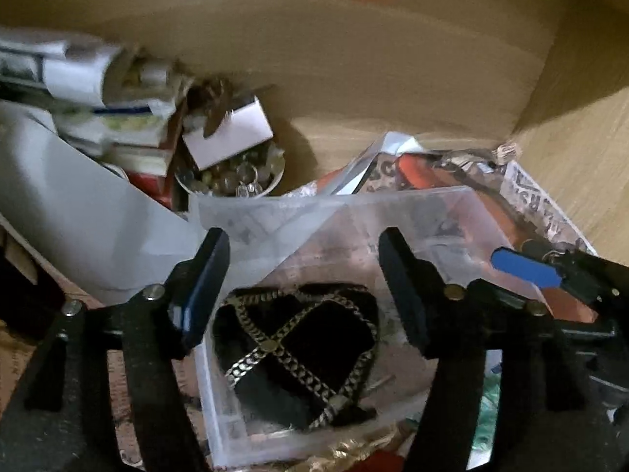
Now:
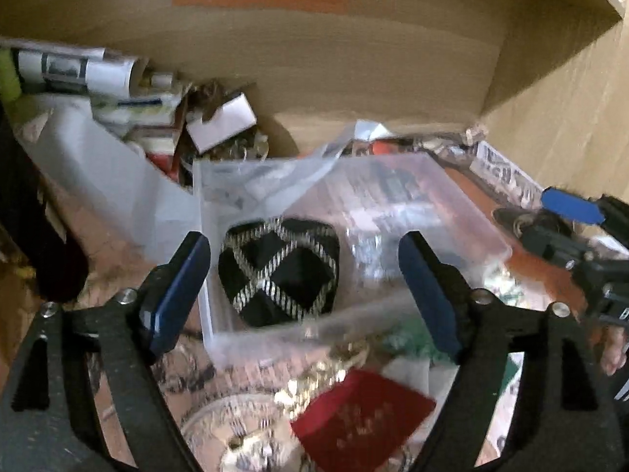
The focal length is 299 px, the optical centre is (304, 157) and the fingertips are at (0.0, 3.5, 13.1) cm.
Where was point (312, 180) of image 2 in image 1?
[334, 206]
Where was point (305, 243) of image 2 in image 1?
[330, 299]
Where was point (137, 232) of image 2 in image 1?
[119, 274]
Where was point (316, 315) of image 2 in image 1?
[349, 401]
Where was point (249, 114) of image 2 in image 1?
[263, 124]
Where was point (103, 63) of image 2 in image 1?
[66, 62]
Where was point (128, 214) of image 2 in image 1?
[108, 251]
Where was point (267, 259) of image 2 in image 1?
[282, 322]
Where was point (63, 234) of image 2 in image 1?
[33, 275]
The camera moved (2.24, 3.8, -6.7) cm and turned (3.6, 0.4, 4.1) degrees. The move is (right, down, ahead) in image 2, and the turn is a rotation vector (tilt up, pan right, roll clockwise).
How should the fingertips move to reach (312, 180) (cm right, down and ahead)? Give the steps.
Match in image 1: (334, 206)
Lens distortion: small
Corrected for the turn = (334, 206) rotated by (-3.6, -0.4, -4.1) degrees = (336, 223)
Disparity in y = 223 - 180 = 43 px
Pixels from centre = 223 - 157 = 66 px
Depth = (focal length * move down - pixels from centre * move ahead) / disparity = (299 * 3.8 - 66 * (-6.7)) / 43 = (1136.2 - (-442.2)) / 43 = 1578.4 / 43 = 36.7 cm
Right of the camera = (x - centre x) * depth / focal length = (312 - 304) * 36.7 / 299 = 1.0 cm
Down from the camera = (y - centre y) * depth / focal length = (180 - 157) * 36.7 / 299 = 2.8 cm
From the fingertips = (right, down, depth) - fingertips = (1.0, 2.8, 36.7) - (0.0, 3.5, 13.1) = (1.0, -0.7, 23.6) cm
Would closing now pinch that exact spot? no
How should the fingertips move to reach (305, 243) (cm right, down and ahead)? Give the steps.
Match in image 1: (330, 299)
Lens distortion: too large to triangulate
Depth by eye: about 23.2 cm
Right of the camera = (x - centre x) * depth / focal length = (305 - 304) * 23.2 / 299 = 0.1 cm
Down from the camera = (y - centre y) * depth / focal length = (243 - 157) * 23.2 / 299 = 6.7 cm
From the fingertips = (right, down, depth) - fingertips = (0.1, 6.7, 23.2) - (0.0, 3.5, 13.1) = (0.1, 3.2, 10.1) cm
Would closing now pinch that exact spot? no
